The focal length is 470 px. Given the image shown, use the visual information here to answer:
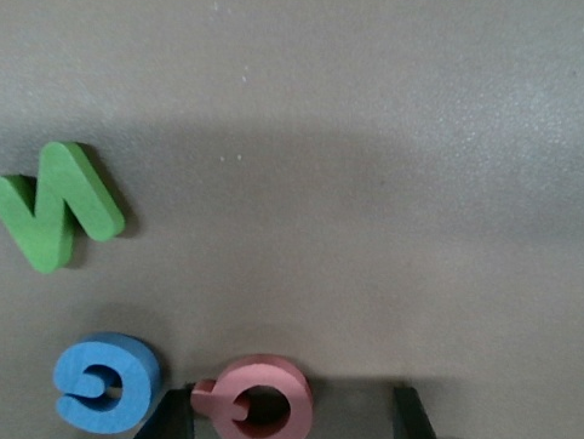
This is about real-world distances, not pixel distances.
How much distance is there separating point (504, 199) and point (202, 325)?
0.334 ft

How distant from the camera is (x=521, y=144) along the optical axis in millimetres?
135

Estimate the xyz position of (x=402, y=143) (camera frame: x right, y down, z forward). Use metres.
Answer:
(0.033, -0.022, 0.138)

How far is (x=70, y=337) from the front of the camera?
0.511 feet

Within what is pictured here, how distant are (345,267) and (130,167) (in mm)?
72

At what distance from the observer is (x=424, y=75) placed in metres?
0.135

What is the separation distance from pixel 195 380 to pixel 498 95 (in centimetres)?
12.9

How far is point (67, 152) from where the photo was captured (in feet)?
0.457

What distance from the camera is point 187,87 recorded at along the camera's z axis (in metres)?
0.141

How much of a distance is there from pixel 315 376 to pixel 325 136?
76 mm

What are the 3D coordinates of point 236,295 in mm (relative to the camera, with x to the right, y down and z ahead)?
(-17, 24, 149)

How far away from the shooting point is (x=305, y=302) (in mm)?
147

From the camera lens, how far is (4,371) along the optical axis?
0.159 m

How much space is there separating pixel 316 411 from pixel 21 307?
0.334 ft

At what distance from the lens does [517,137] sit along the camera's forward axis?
135mm

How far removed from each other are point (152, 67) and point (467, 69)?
3.62 inches

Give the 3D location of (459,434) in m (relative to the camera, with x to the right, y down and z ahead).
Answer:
(0.056, 0.071, 0.149)

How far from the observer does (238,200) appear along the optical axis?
0.145 metres
